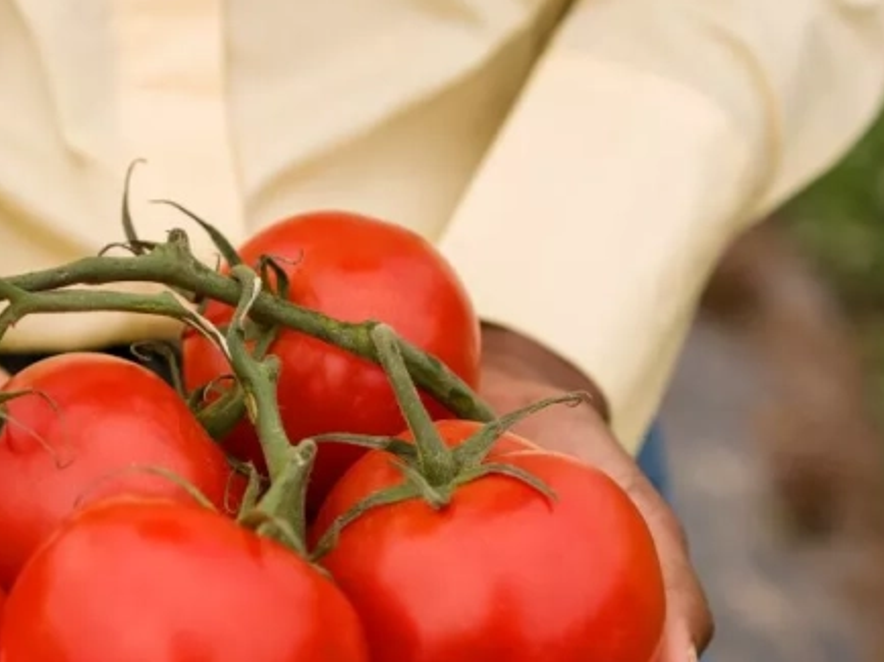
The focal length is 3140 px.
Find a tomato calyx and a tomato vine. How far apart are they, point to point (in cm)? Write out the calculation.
Tomato calyx: pixel (432, 451), depth ≈ 66.6 cm
Tomato vine: pixel (106, 290), depth ≈ 71.4 cm
Gap across the image ≈ 8.2 cm
Depth gap = 71.4 - 66.6 = 4.8 cm
Straight-line distance = sqrt(gap across the image^2 + depth gap^2) = sqrt(8.2^2 + 4.8^2) = 9.5 cm
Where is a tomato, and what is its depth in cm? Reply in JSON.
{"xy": [498, 612], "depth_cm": 65.7}
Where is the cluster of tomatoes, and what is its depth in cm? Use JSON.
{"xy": [198, 603], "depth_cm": 64.2}
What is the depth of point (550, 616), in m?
0.658
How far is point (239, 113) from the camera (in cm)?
78.3
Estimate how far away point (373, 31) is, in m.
0.786
